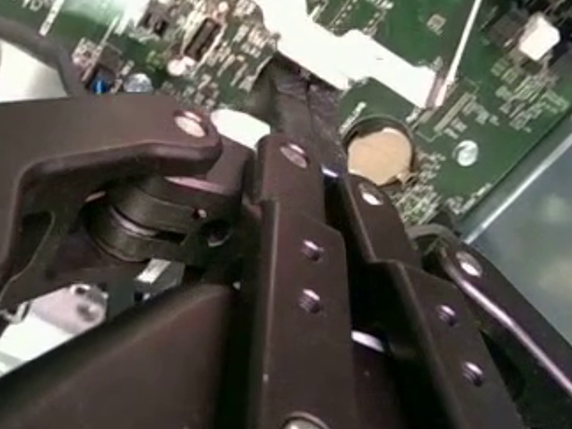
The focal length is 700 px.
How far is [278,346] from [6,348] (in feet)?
0.300

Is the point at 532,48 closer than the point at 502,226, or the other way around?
the point at 532,48

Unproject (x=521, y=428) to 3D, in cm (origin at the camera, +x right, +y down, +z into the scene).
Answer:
(2.7, 2.4, 8.4)

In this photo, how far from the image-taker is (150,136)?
0.339ft

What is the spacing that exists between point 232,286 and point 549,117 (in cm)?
15.3

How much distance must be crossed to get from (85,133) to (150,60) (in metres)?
0.106

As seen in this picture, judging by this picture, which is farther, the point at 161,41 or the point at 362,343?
the point at 161,41

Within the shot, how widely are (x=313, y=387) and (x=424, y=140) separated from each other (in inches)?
6.09

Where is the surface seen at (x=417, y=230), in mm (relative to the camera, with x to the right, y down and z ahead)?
(39, 4, 216)

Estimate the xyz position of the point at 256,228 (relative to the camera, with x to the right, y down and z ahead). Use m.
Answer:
(-0.004, 0.002, 0.098)

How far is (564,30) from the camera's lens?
7.28 inches

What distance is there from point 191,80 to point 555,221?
115 mm

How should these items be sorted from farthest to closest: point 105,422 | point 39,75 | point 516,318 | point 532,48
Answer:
point 39,75, point 532,48, point 516,318, point 105,422

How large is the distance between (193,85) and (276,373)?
14.3cm

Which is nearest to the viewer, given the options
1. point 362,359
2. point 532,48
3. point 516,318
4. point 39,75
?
point 362,359

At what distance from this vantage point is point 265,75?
162mm

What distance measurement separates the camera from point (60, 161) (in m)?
0.088

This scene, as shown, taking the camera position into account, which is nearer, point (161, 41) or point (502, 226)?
point (161, 41)

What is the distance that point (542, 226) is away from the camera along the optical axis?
8.46 inches

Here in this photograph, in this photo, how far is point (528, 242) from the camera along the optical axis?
0.217m

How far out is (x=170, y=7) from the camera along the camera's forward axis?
0.611ft

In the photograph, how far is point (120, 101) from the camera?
0.107 m

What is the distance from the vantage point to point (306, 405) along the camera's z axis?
0.225 feet
